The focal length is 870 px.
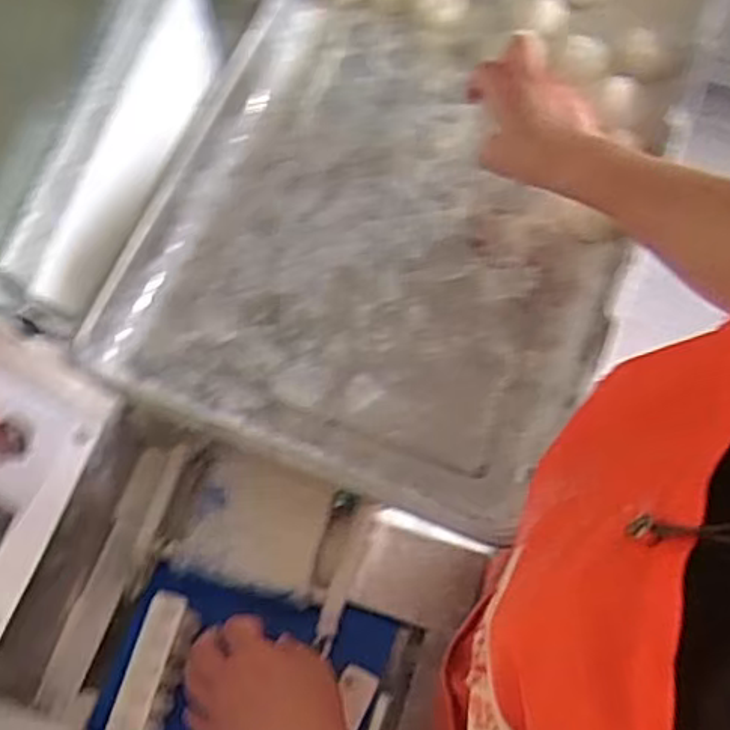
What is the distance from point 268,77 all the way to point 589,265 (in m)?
0.328

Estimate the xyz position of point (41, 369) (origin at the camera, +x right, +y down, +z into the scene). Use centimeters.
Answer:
(-22.6, 0.3, 59.5)

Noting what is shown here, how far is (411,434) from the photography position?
2.210 ft

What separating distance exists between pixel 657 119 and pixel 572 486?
1.536 ft

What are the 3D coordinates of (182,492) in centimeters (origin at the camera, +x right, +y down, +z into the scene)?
(-14.3, 10.0, 67.1)

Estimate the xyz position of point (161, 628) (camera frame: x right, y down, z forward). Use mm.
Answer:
(-143, 185, 598)

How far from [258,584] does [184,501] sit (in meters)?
0.087

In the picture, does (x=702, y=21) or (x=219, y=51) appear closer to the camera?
(x=702, y=21)

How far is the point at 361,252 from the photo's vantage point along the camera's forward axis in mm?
735

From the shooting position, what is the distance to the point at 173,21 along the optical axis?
143.1 centimetres

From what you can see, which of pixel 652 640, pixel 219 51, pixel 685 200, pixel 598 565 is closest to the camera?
pixel 652 640

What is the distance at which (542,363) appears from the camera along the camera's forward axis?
696mm

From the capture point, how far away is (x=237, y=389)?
2.260 feet

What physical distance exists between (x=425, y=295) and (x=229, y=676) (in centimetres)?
33.6

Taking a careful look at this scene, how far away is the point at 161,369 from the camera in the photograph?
69.5 centimetres

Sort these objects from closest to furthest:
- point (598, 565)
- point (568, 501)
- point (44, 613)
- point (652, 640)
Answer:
point (652, 640) → point (598, 565) → point (568, 501) → point (44, 613)

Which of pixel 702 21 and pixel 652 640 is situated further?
pixel 702 21

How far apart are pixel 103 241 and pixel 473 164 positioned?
0.762 metres

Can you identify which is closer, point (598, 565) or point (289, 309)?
point (598, 565)

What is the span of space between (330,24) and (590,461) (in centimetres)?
57.8

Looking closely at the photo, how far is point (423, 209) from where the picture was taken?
0.747 meters

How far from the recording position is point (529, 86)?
2.137 feet

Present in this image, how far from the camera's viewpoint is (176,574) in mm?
663
